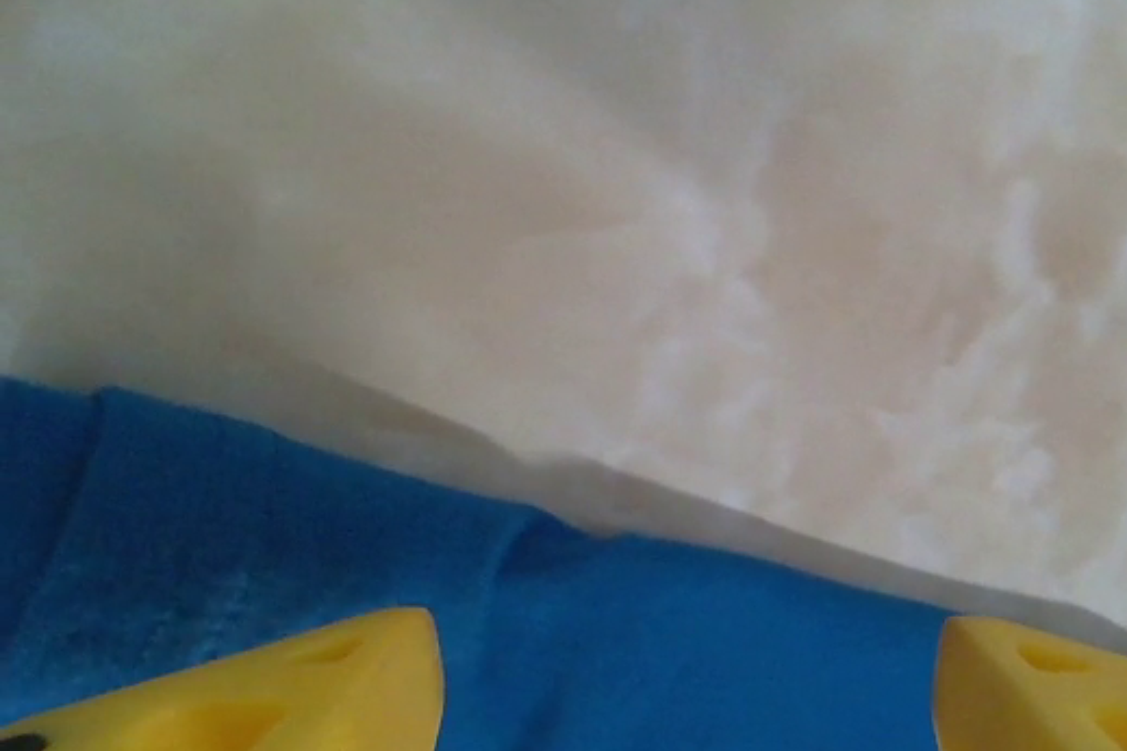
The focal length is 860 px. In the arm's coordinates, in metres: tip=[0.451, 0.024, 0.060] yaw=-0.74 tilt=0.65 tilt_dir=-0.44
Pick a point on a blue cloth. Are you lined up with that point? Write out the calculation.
Blue cloth: pixel (261, 513)
Going straight down, the gripper lands at: (526, 517)
Error right in the picture ≈ -0.035 m
Error up in the picture ≈ 0.010 m
Picture right, in the arm's axes = (cos(yaw), sin(yaw)) = (cos(-0.74), sin(-0.74)) = (0.738, -0.674)
Picture up, in the arm's axes = (-sin(yaw), cos(yaw)) = (0.674, 0.738)
Move = error right · picture right + error up · picture up = -0.035 · (0.738, -0.674) + 0.010 · (0.674, 0.738) = (-0.019, 0.031) m
Target = tip + move = (0.451, 0.024) + (-0.019, 0.031) = (0.432, 0.055) m
Length of the move = √((-0.019)² + 0.031²) = 0.036 m
Lined up (within 0.02 m)? 0.036 ≥ 0.02, so no
